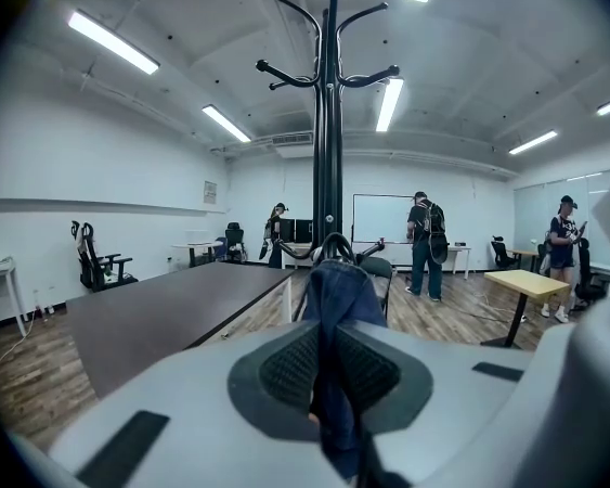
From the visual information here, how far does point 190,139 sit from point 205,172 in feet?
2.819

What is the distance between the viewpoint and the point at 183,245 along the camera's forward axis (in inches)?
104.59

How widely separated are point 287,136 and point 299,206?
1584 mm

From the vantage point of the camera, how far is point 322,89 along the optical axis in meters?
0.225

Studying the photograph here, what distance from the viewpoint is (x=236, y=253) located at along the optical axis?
4019 mm

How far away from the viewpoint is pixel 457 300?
5.837 ft

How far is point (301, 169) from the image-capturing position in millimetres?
3736

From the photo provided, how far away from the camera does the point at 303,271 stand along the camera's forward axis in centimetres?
372.4

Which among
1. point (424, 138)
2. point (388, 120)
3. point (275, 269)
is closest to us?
point (275, 269)

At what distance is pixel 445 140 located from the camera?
2.440m

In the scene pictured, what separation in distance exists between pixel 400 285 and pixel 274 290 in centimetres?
262.1

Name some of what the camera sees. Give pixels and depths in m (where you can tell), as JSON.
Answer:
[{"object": "coat stand", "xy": [331, 123], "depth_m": 0.230}, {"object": "blue cloth", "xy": [339, 307]}]

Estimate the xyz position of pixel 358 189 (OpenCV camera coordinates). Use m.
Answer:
(1.124, -1.175, 3.260)

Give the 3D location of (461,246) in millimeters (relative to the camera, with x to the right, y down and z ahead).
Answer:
(3218, 94, 2538)

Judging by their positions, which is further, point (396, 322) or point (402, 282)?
point (402, 282)

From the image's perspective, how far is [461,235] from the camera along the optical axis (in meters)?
2.784

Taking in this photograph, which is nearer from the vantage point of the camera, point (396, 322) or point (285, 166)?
point (396, 322)

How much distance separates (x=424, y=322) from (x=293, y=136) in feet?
12.250
